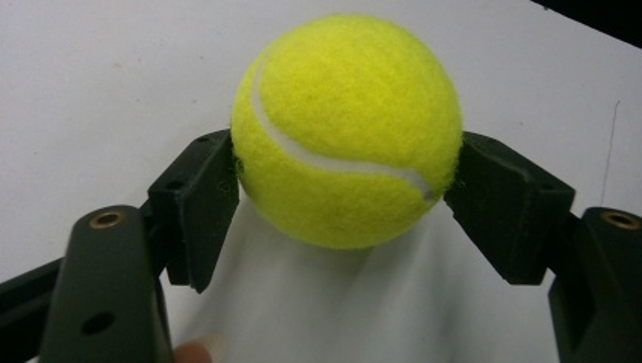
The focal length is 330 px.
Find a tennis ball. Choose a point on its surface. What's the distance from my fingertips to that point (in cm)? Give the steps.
Where the fingertips would meet: pixel (335, 167), depth ≈ 10.8 cm
Tennis ball: pixel (345, 117), depth ≈ 6.6 cm
Forward = object depth − fingertip depth = 6.6 − 10.8 = -4.2 cm
Right of the fingertips ≈ 0.0 cm
Down from the fingertips ≈ -0.8 cm
Distance = √(forward² + right² + down²) = √((-4.2)² + 0.0² + (-0.8)²) = 4.3 cm
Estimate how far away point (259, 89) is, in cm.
7.2
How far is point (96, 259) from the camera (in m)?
0.060
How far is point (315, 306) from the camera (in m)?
0.106
